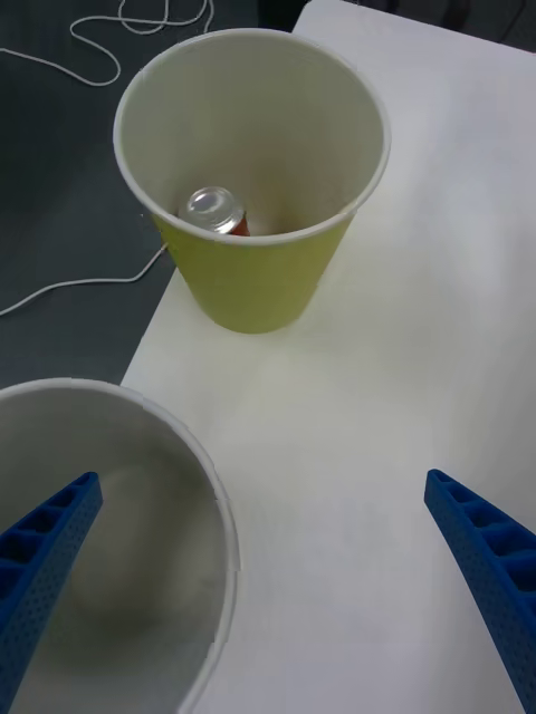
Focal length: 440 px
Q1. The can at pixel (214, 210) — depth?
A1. I'd estimate 37.1 cm.

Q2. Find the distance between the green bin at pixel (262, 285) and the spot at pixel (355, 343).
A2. 19.4 cm or so.

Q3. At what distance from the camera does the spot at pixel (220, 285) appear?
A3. Maybe 38.4 cm.

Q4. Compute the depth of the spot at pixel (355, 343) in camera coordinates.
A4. Somewhere near 52.9 cm.

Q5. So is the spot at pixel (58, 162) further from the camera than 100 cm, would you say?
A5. yes

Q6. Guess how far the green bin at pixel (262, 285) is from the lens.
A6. Its depth is about 37.5 cm.

